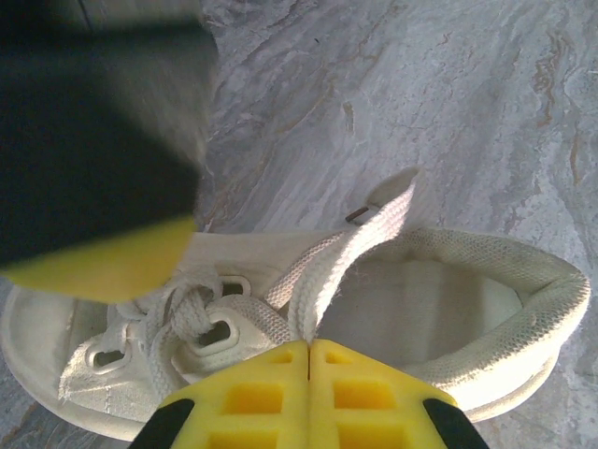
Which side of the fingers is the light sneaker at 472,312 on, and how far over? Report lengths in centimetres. For the light sneaker at 472,312: 5.3cm to the right.
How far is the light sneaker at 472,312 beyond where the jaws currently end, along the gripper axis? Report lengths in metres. Looks like 0.027m.
